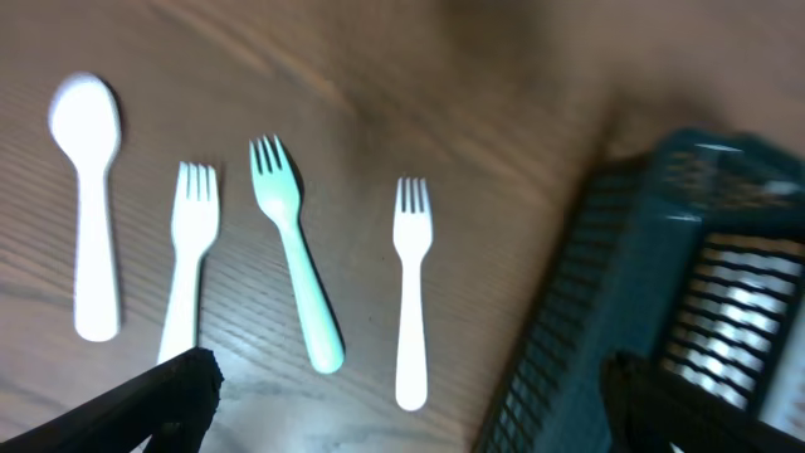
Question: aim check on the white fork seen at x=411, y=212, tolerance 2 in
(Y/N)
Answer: Y

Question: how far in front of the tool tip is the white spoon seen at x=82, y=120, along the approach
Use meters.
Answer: 0.174

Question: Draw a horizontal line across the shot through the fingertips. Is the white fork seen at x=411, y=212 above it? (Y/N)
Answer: Y

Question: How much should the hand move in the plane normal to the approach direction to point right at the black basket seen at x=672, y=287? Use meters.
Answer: 0.203 to the right / 0.104 down

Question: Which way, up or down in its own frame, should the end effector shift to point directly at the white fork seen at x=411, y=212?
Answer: down

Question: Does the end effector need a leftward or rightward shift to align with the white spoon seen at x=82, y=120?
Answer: left

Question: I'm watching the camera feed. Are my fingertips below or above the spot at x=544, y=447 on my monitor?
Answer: above

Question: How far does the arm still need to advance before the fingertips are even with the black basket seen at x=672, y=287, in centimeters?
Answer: 18.7

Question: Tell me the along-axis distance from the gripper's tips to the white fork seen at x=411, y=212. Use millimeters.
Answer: 181

